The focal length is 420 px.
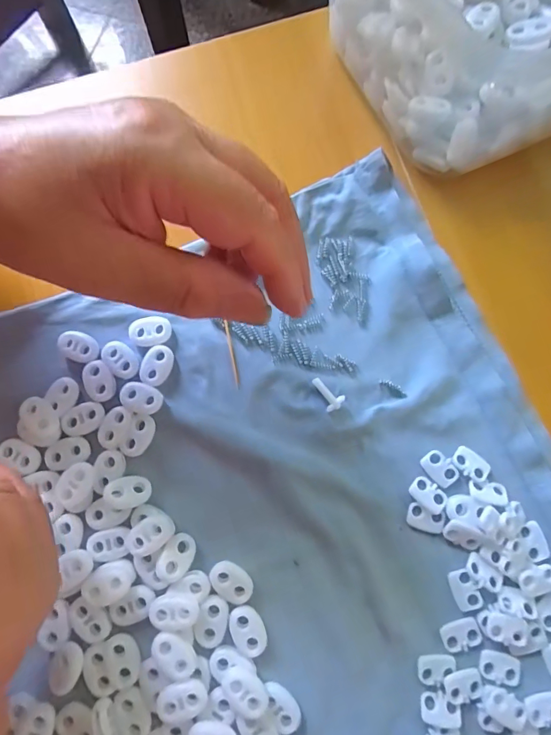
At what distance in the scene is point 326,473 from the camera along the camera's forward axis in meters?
0.213

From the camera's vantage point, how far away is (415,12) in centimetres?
22.2

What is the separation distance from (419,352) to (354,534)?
98mm

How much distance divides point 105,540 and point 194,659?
69mm

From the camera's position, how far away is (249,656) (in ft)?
0.640

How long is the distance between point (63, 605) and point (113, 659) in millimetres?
35

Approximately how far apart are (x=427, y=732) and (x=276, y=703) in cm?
7.0

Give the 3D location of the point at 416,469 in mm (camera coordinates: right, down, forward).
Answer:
(72, 52, 216)

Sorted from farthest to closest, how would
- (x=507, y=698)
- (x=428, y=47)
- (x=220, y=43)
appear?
(x=220, y=43) > (x=428, y=47) > (x=507, y=698)

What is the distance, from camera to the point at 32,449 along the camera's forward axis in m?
0.216

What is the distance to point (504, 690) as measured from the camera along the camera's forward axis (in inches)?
7.62

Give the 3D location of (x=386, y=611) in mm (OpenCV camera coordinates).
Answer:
(53, 116, 201)

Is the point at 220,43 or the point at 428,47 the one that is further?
the point at 220,43

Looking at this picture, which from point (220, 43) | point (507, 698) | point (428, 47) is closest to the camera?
point (507, 698)

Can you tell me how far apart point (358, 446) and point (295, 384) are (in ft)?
0.148

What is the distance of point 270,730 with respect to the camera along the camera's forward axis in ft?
0.620

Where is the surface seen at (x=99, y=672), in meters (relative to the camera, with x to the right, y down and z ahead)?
(-0.081, 0.141, 0.195)

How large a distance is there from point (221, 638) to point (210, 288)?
0.535 ft

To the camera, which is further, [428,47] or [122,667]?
[428,47]

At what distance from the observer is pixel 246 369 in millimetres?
226

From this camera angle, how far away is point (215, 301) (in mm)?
148

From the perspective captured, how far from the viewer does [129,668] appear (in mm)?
196
